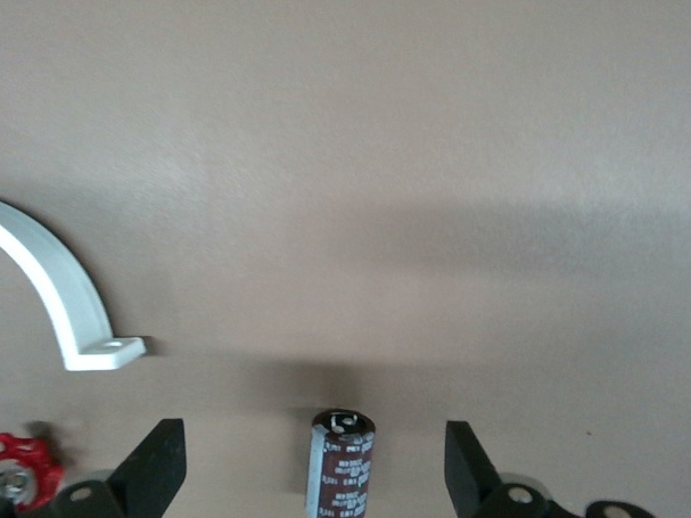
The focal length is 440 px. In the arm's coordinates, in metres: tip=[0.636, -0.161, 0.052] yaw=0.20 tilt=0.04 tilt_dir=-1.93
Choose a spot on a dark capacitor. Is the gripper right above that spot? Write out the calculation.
Dark capacitor: at (342, 469)
Where the gripper would land: (324, 387)
Offset right in the picture ≈ 0.009 m
Offset up in the picture ≈ -0.026 m
Picture right, in the arm's axes = (cos(yaw), sin(yaw)) = (cos(0.20), sin(0.20)) = (0.980, 0.199)
Picture up, in the arm's axes = (-sin(yaw), cos(yaw)) = (-0.199, 0.980)
Move = offset right · picture right + offset up · picture up = 0.009 · (0.980, 0.199) + (-0.026) · (-0.199, 0.980) = (0.014, -0.024) m
New position = tip + move = (0.636, -0.161) + (0.014, -0.024) = (0.650, -0.185) m
Distance to move = √(0.014² + (-0.024)²) = 0.028 m
Lined up (within 0.02 m)? 0.028 ≥ 0.02, so no
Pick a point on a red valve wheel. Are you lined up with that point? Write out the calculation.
Red valve wheel: at (15, 467)
Where the gripper would land: (324, 387)
Offset right in the picture ≈ -0.148 m
Offset up in the picture ≈ -0.030 m
Picture right, in the arm's axes = (cos(yaw), sin(yaw)) = (cos(0.20), sin(0.20)) = (0.980, 0.199)
Picture up, in the arm's axes = (-sin(yaw), cos(yaw)) = (-0.199, 0.980)
Move = offset right · picture right + offset up · picture up = -0.148 · (0.980, 0.199) + (-0.030) · (-0.199, 0.980) = (-0.139, -0.059) m
New position = tip + move = (0.636, -0.161) + (-0.139, -0.059) = (0.497, -0.220) m
Distance to move = √((-0.139)² + (-0.059)²) = 0.151 m
Lined up (within 0.02 m)? 0.151 ≥ 0.02, so no
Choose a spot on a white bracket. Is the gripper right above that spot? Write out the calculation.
White bracket: at (55, 286)
Where the gripper would land: (324, 387)
Offset right in the picture ≈ -0.117 m
Offset up in the picture ≈ 0.056 m
Picture right, in the arm's axes = (cos(yaw), sin(yaw)) = (cos(0.20), sin(0.20)) = (0.980, 0.199)
Picture up, in the arm's axes = (-sin(yaw), cos(yaw)) = (-0.199, 0.980)
Move = offset right · picture right + offset up · picture up = -0.117 · (0.980, 0.199) + 0.056 · (-0.199, 0.980) = (-0.126, 0.032) m
New position = tip + move = (0.636, -0.161) + (-0.126, 0.032) = (0.510, -0.129) m
Distance to move = √((-0.126)² + 0.032²) = 0.130 m
Lined up (within 0.02 m)? 0.130 ≥ 0.02, so no
